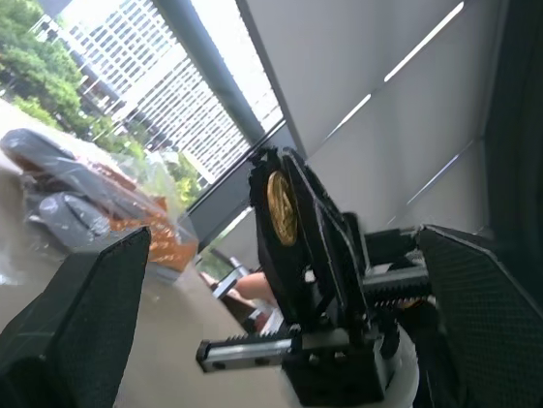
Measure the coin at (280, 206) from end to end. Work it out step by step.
Actual size ≈ 2.7 cm
Endpoints: (273, 172), (289, 245)
Size in pixels = √((289 − 273)² + (245 − 172)²) = 75 px
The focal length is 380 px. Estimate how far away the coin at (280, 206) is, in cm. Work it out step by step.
Distance from the camera = focal length × actual size / size in pixels = 380 × 2.7 / 75 = 13.7 cm
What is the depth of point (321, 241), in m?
0.13
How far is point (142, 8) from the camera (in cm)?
136.0
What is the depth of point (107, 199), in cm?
44.0
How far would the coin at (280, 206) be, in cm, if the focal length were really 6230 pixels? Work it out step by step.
Distance from the camera = focal length × actual size / size in pixels = 6230 × 2.7 / 75 = 224.3 cm
